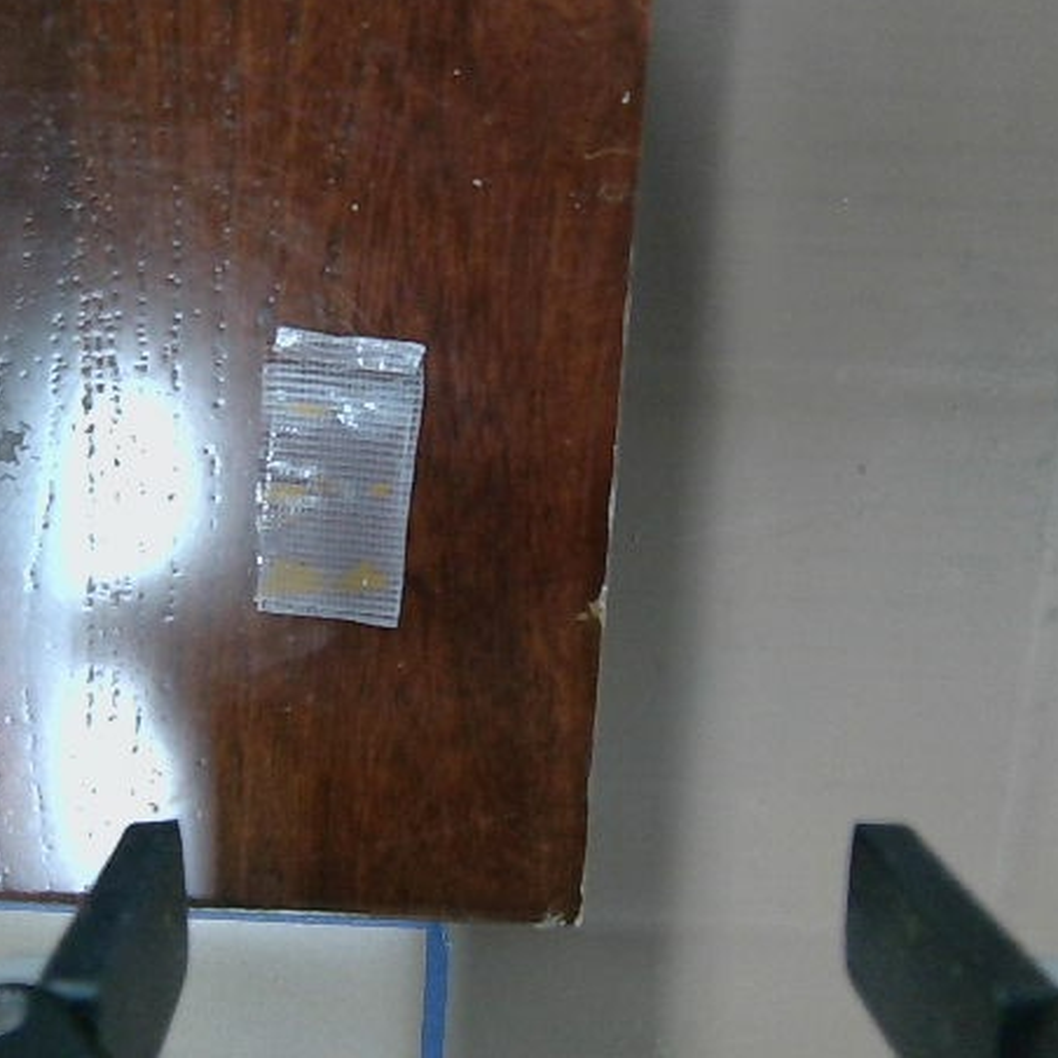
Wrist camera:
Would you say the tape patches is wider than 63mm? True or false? False
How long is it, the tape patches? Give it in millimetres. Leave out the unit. 59
